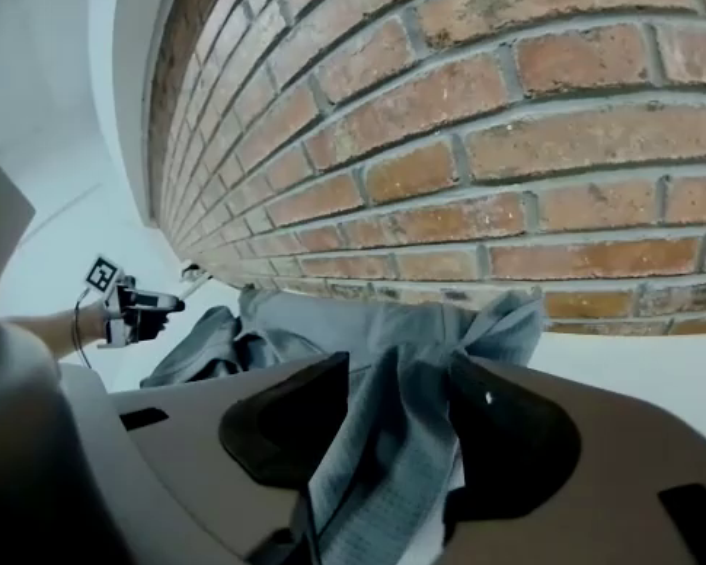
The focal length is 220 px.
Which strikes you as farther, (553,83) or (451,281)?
(451,281)

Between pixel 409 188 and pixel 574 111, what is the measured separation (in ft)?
0.544

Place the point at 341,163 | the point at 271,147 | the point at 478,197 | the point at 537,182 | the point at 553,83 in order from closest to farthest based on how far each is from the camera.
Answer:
the point at 553,83 < the point at 537,182 < the point at 478,197 < the point at 341,163 < the point at 271,147

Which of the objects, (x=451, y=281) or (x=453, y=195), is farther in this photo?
(x=451, y=281)

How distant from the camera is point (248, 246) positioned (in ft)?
1.912

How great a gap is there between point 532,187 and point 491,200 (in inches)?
1.54

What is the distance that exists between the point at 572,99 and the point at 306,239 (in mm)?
398

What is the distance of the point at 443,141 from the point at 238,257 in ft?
2.330

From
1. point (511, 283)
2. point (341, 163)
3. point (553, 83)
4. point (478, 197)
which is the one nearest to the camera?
point (553, 83)

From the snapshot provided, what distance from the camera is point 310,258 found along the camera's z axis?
1.385 ft

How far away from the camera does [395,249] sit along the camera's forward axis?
0.281m

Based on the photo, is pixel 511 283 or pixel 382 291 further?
pixel 382 291

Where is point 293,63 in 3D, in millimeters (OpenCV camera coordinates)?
(-82, -244, 181)

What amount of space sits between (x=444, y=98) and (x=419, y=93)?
2.3 centimetres

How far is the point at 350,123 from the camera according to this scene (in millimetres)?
198

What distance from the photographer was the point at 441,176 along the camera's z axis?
0.182 meters

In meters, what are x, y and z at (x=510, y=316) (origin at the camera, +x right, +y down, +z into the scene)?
(0.119, 0.030, 0.144)

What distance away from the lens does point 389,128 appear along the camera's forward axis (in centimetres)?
17.9

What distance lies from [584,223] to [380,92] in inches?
8.87

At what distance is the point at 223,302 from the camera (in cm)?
66.4

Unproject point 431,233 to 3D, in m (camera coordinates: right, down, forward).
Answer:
(0.088, -0.054, 0.232)

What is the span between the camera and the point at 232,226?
0.571m

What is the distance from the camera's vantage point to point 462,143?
0.490 ft
